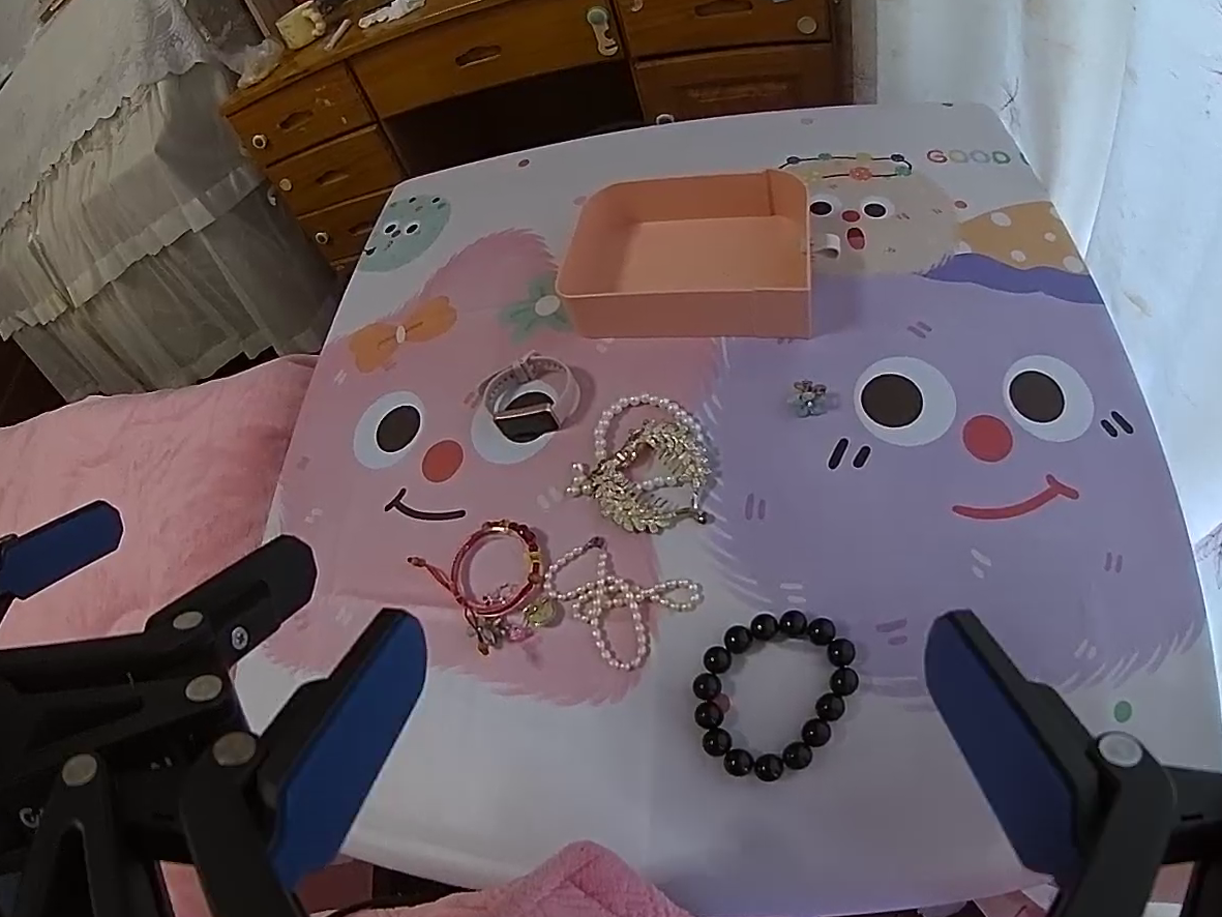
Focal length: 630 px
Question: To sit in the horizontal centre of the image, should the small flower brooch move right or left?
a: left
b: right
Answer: a

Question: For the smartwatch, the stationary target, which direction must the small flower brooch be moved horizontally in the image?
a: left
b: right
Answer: a

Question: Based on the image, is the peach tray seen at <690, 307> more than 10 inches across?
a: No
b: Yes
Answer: a

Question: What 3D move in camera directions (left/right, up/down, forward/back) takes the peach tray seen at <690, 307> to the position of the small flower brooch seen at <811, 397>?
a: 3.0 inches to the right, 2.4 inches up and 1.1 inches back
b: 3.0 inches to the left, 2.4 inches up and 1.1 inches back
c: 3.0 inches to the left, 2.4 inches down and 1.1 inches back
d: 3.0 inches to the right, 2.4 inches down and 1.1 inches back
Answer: d

